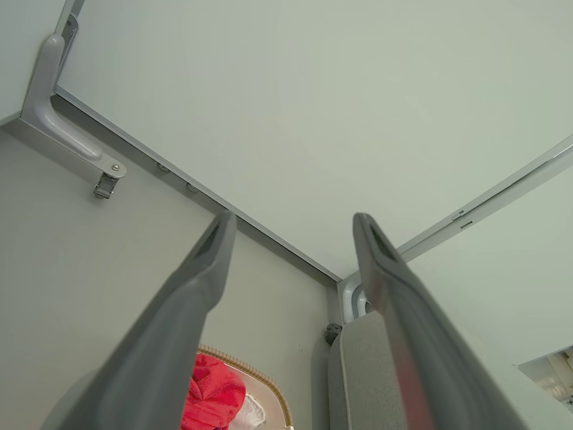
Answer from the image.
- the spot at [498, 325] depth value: 111 cm.
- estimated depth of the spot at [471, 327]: 110 cm.
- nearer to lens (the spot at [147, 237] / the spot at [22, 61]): The spot at [22, 61].
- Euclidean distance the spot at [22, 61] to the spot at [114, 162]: 23 cm.
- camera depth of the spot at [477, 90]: 59 cm.
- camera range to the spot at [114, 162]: 61 cm.
